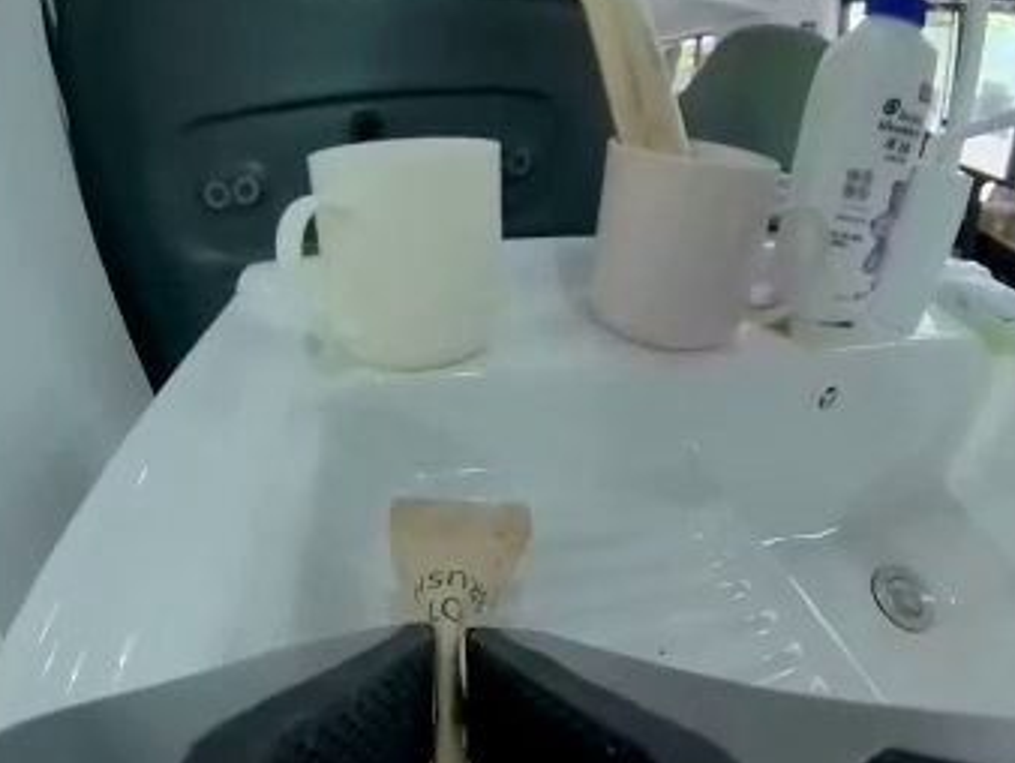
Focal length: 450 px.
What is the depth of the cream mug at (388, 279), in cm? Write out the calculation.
Real size ≈ 9.6 cm
Opposite edges: (388, 142), (388, 370)
Size in pixels = 370 - 142 = 228 px
Depth = focal length · real size / size in pixels = 450 · 9.6 / 228 = 18.9 cm
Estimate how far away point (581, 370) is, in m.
0.211
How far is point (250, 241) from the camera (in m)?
0.355
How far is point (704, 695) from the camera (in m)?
0.064
